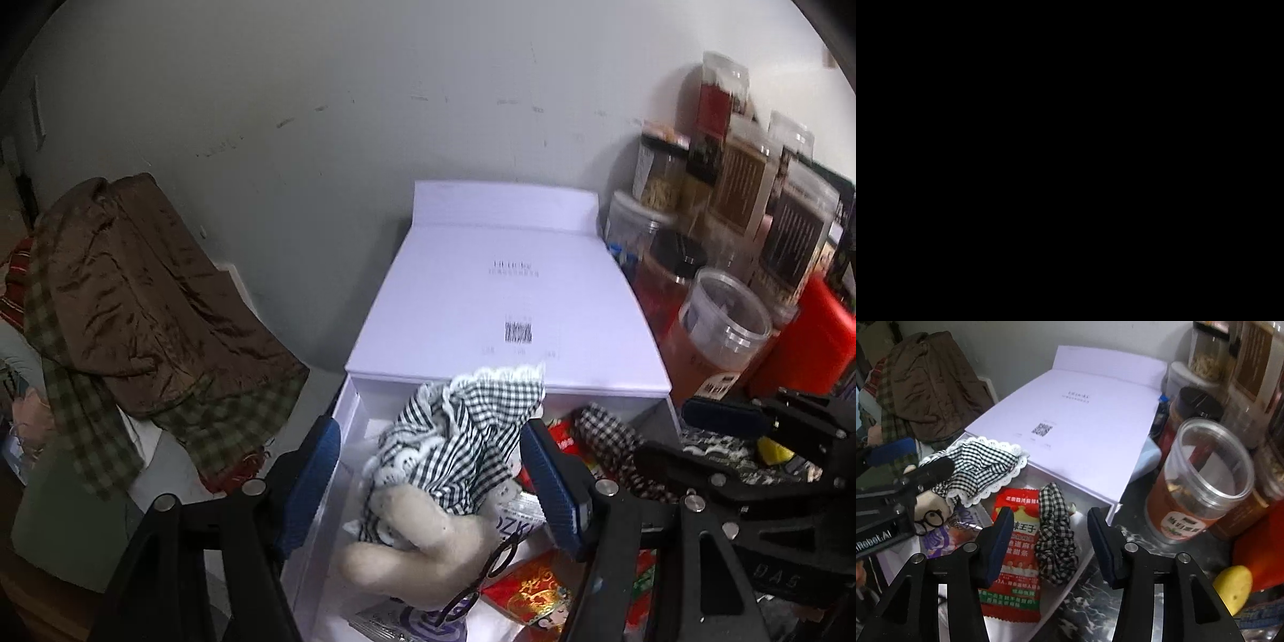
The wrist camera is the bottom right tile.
gripper aperture needed for the black-and-white checked scrunchie @ 1056,534?
2.8 cm

Depth estimate for the red snack packet @ 1015,555, please.
14.1 cm

Could you work out the distance between the black-and-white checked scrunchie @ 1056,534 and the red snack packet @ 1015,555?
4.0 cm

